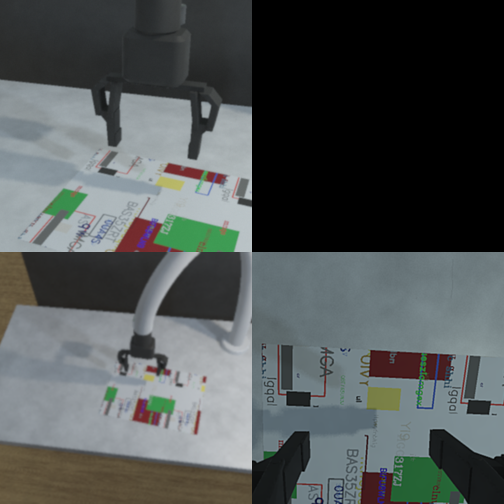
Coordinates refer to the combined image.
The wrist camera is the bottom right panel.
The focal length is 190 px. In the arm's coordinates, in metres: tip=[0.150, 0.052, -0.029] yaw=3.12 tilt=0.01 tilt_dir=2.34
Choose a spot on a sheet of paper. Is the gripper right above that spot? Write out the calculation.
Sheet of paper: at (395, 415)
Going straight down, the gripper lands at: (364, 416)
Error right in the picture ~ 0.032 m
Error up in the picture ~ 0.001 m
Picture right, in the arm's axes = (cos(yaw), sin(yaw)) = (cos(3.12), sin(3.12)) = (-1.000, 0.022)
Picture up, in the arm's axes = (-sin(yaw), cos(yaw)) = (-0.022, -1.000)
Move = error right * picture right + error up * picture up = 0.032 * (-1.000, 0.022) + 0.001 * (-0.022, -1.000) = (-0.032, 0.000) m
Goal = tip + move = (0.150, 0.052) + (-0.032, 0.000) = (0.118, 0.052) m
Distance to move = sqrt((-0.032)**2 + 0.000**2) = 0.032 m
Lined up (within 0.02 m)? 0.032 >= 0.02, so no
